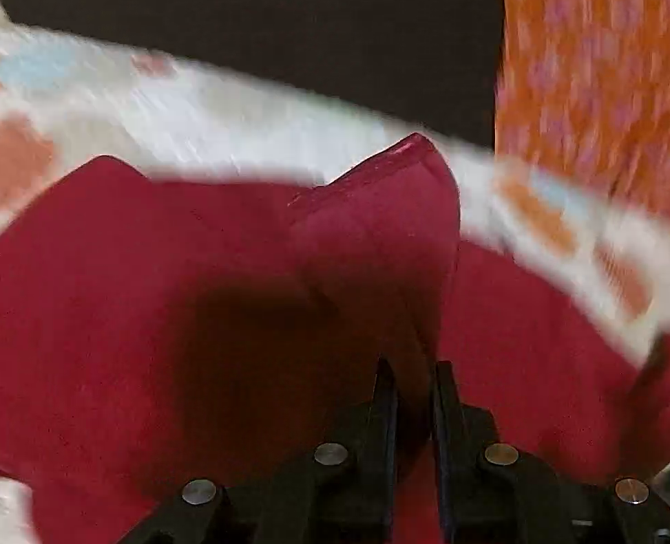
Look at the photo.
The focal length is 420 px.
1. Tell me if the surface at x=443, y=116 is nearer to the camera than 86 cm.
yes
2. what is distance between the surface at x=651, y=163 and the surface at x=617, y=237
12.5 cm
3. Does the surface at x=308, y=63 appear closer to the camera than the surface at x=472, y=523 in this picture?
no
